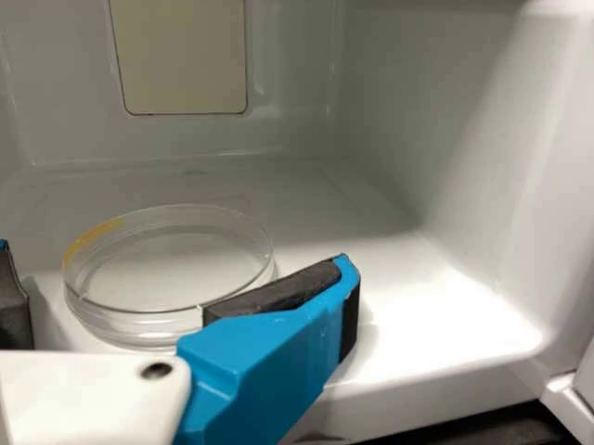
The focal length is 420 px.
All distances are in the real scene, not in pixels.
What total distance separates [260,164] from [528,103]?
247 millimetres

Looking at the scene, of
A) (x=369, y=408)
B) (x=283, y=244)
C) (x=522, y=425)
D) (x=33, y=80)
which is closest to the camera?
(x=369, y=408)

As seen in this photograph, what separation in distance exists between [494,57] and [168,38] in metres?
0.25

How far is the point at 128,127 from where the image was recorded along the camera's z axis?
363 mm

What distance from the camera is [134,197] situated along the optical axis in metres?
0.32

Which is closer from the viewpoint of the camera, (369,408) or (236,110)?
(369,408)

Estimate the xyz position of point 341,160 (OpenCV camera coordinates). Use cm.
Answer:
(4.4, -5.5, 39.0)

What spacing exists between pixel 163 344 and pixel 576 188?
175mm

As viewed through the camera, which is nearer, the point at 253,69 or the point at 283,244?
the point at 283,244

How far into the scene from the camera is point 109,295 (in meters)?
0.20

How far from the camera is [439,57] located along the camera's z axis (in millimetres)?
240

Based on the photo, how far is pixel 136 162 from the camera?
376 mm

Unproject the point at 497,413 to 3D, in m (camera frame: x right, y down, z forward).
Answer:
(0.098, 0.093, 0.202)

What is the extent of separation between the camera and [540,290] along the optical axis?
0.18m

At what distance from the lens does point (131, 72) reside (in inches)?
13.55

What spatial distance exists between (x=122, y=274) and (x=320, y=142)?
24.8cm

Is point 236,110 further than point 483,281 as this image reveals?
Yes

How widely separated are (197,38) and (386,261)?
0.791 feet

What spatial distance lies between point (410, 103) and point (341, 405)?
195 millimetres

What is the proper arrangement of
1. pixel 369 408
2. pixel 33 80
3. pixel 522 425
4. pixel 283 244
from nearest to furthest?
pixel 369 408 < pixel 522 425 < pixel 283 244 < pixel 33 80

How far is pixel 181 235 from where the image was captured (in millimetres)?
252

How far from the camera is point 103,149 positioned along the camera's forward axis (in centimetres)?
36.6

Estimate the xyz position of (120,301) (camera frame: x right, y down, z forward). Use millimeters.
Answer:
(-83, 39, 200)
